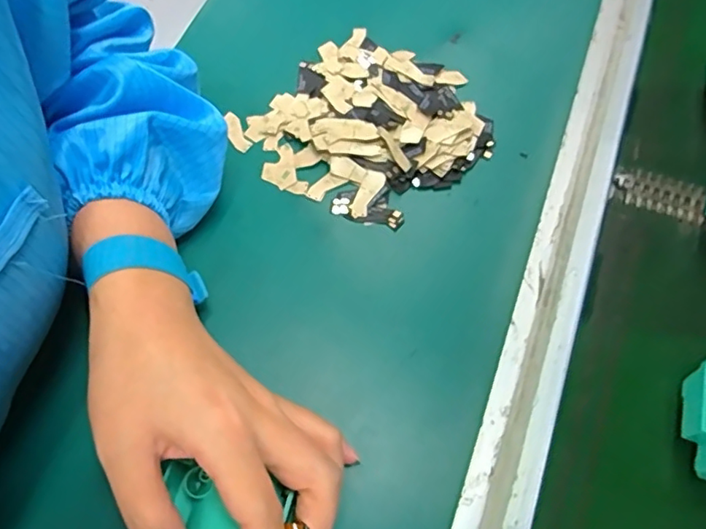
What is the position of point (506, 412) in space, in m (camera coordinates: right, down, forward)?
(0.084, 0.083, 0.314)

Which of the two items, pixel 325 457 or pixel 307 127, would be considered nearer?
pixel 325 457

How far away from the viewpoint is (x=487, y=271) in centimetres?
35.5

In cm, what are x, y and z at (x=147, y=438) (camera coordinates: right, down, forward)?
(-8.8, 7.4, 22.9)

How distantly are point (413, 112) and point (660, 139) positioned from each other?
0.168m

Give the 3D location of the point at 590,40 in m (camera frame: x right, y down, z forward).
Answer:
(0.181, -0.172, 0.453)

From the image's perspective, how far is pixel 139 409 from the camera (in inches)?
9.14

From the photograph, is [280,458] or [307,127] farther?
[307,127]

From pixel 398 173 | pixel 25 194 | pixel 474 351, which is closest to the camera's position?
pixel 25 194

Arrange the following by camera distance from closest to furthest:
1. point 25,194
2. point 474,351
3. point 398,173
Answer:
point 25,194
point 474,351
point 398,173

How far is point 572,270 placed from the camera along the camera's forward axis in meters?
0.356

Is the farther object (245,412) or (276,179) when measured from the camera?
(276,179)

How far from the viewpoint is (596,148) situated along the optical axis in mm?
402

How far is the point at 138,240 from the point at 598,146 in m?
0.311

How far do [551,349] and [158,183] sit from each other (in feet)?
0.811

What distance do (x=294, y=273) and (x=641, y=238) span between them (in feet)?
0.728

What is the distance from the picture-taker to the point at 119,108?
0.973 ft

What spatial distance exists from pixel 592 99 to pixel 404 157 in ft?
0.495

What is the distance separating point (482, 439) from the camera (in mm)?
308

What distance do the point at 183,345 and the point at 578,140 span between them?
0.994 ft

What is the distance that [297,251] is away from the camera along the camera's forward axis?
0.363 metres

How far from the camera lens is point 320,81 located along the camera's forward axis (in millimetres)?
420

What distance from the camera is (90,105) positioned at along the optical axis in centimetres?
29.2
